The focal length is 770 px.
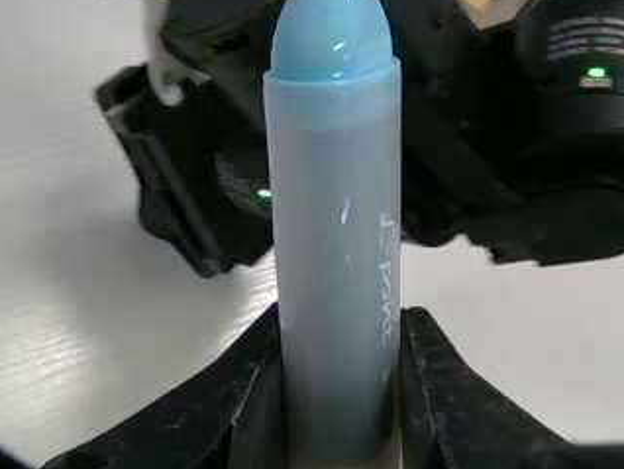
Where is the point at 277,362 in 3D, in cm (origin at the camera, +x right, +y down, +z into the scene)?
(-0.5, 1.9, 11.2)

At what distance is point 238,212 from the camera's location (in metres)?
0.326

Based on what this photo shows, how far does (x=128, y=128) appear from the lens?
301 mm

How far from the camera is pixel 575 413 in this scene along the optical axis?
0.451 meters

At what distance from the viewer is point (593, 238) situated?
221mm

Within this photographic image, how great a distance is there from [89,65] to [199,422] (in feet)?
1.304

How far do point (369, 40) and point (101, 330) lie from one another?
0.316 meters

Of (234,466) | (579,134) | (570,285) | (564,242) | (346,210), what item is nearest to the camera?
(234,466)

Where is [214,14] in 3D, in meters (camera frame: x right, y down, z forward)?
(-0.025, -0.059, 0.207)

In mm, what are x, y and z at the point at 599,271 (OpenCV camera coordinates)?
(197, 26, 511)

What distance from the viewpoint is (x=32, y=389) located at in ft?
1.184

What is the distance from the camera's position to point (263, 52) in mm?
211

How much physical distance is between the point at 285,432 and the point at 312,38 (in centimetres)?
4.6

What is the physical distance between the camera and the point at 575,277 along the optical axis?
502 mm

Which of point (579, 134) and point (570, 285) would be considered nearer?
point (579, 134)

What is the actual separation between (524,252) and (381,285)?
13.8 cm

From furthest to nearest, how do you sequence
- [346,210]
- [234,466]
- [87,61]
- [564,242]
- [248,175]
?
[87,61], [248,175], [564,242], [346,210], [234,466]

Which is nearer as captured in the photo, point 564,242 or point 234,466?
point 234,466

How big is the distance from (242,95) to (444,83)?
0.192 feet

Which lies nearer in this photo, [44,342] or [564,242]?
[564,242]

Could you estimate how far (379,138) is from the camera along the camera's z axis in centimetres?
10.0

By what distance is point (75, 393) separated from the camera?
1.200ft
